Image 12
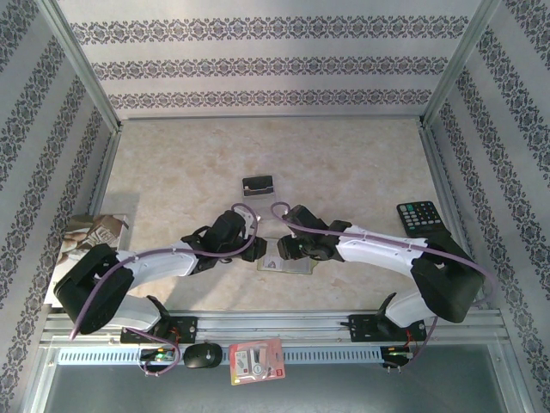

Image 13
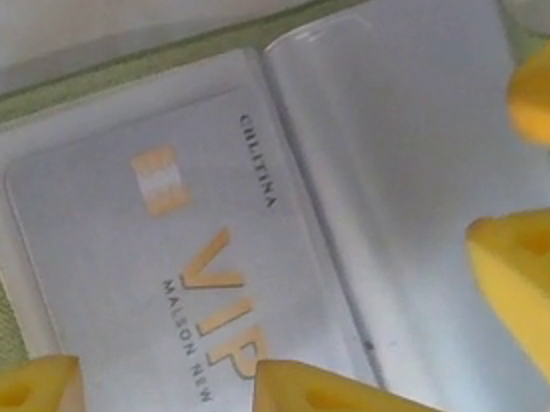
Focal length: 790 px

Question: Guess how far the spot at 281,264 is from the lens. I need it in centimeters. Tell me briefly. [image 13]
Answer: Estimated at 15.2 centimeters.

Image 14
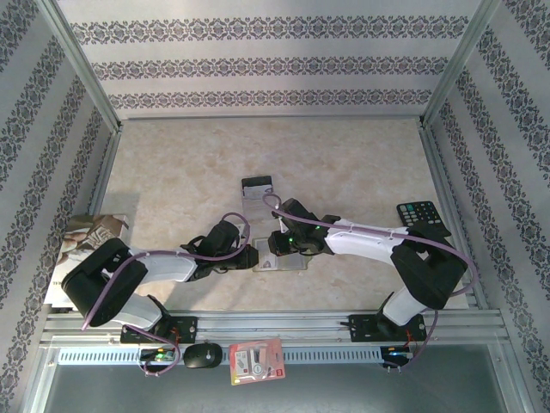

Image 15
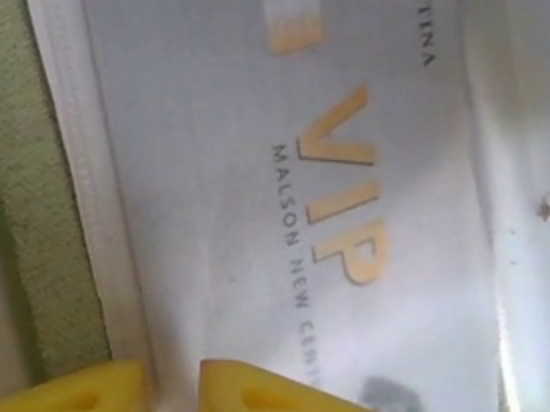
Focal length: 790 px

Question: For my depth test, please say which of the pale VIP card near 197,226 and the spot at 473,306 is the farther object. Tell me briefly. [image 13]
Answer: The spot at 473,306 is the more distant one.

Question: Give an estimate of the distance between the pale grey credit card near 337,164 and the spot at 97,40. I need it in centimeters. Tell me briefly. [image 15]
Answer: Straight line: 3.8 centimeters.

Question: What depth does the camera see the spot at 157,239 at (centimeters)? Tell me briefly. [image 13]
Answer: I'd say 13.7 centimeters.

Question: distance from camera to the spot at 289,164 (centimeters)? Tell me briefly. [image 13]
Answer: 15.5 centimeters from the camera.

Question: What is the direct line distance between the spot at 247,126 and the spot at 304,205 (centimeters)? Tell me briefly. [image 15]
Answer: The distance is about 1.4 centimeters.

